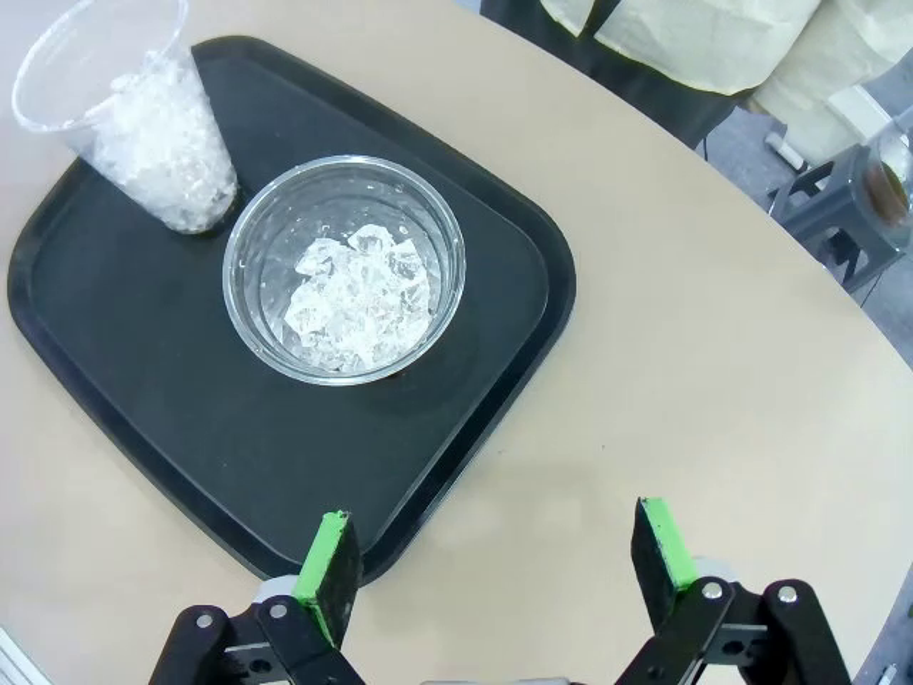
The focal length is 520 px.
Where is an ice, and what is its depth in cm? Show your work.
Pixel: (357, 314)
Endpoints: (291, 298), (430, 298)
Span in pixels = 430 - 291 = 139 px
True span: about 8.1 cm
Depth = focal length * true span / span in pixels = 520 * 8.1 / 139 = 30.3 cm
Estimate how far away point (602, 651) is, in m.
0.254
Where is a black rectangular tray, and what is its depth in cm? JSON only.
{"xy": [258, 450], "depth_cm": 28.0}
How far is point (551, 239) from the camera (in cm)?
29.5
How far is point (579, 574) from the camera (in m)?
0.263
